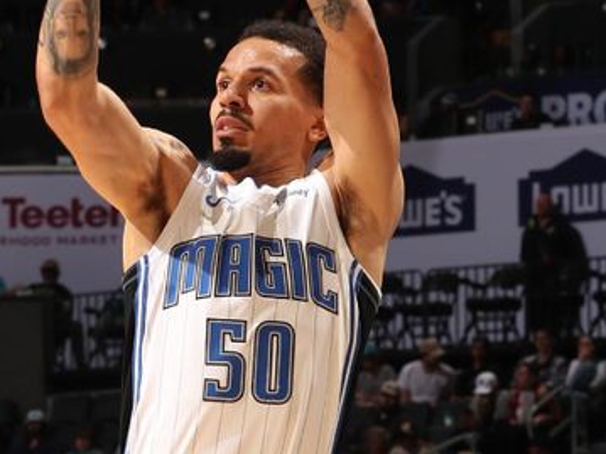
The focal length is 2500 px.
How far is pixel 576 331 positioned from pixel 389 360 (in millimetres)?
2144

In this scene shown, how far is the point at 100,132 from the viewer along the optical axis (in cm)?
644

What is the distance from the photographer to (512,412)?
2345 cm

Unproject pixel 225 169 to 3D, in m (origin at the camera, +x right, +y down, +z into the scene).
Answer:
(-0.21, -0.16, 6.82)

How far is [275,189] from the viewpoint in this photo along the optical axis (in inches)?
264

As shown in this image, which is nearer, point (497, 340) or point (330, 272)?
point (330, 272)

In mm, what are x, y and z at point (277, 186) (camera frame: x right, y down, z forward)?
(-69, -111, 6835)

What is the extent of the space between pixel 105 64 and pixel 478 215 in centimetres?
691

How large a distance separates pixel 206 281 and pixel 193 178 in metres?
0.32

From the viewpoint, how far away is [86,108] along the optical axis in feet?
21.0

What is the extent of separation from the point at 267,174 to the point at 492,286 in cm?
2104

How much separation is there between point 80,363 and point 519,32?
7.32m

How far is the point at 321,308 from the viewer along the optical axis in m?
6.55

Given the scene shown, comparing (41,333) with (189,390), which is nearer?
(189,390)

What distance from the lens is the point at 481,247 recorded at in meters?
29.1

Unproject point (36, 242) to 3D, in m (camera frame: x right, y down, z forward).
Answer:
(-3.28, 0.19, 30.75)

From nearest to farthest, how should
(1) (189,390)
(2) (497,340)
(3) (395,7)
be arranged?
(1) (189,390)
(2) (497,340)
(3) (395,7)

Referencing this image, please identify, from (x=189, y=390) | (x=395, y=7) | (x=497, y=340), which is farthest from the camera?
(x=395, y=7)

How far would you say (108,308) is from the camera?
2885 centimetres

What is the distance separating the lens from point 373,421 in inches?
940

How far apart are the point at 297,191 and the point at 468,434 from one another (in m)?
16.0

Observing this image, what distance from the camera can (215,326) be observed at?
6444 millimetres

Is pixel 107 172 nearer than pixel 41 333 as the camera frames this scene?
Yes
